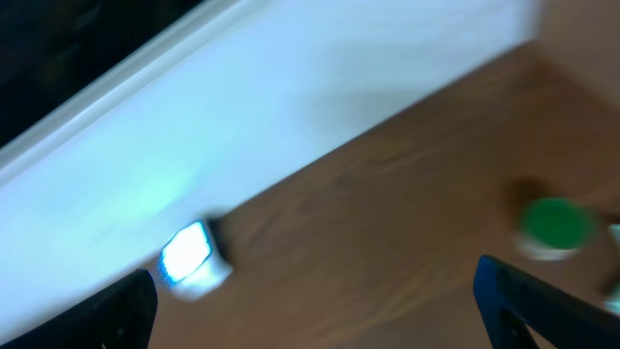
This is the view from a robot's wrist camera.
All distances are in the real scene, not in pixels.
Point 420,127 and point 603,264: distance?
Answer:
The straight-line distance between point 420,127 and point 603,264 is 35.2 centimetres.
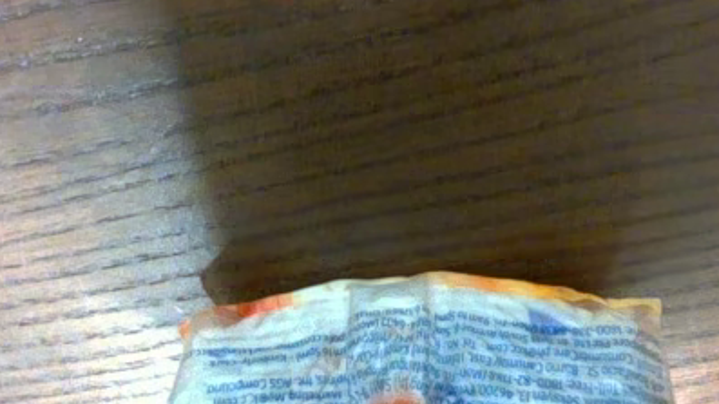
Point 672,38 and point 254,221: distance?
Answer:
The straight-line distance between point 672,38 and point 254,221 is 6.0 centimetres.
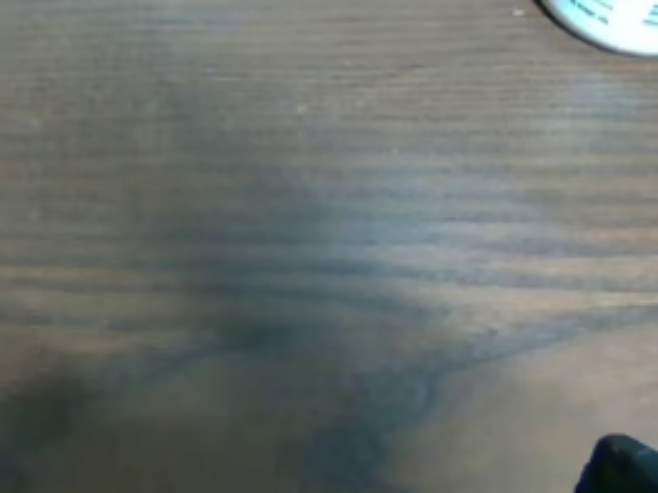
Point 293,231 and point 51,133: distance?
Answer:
The straight-line distance between point 293,231 and point 51,133 is 7.6 centimetres.
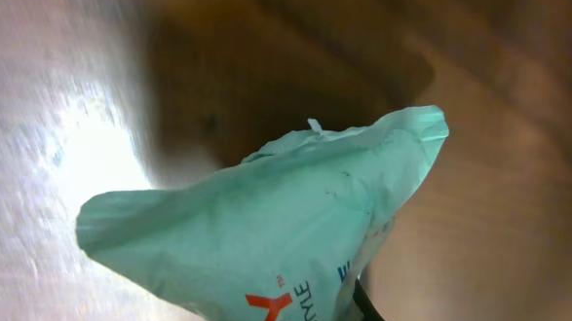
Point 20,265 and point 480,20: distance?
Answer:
The straight-line distance between point 20,265 and point 480,20 is 14.9 centimetres.
